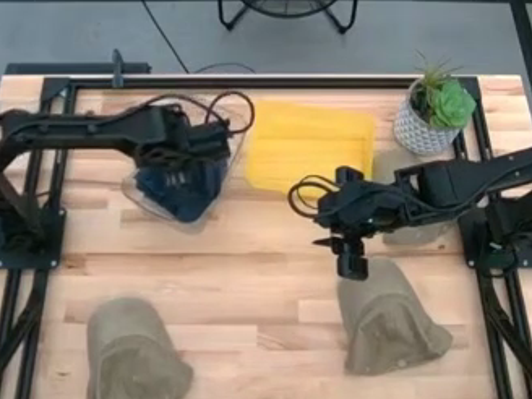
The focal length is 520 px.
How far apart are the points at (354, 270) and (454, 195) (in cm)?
19.3
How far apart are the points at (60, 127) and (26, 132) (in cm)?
4.3
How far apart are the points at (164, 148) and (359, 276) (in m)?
0.352
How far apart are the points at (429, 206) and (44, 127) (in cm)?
52.5
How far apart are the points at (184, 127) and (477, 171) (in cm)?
42.7
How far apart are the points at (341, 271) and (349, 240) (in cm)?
6.1
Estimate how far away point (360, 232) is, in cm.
80.1
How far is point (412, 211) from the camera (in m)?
0.704
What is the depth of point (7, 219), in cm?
87.7
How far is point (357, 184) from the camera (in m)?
0.707
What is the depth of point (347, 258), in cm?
78.5
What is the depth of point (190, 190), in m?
0.916
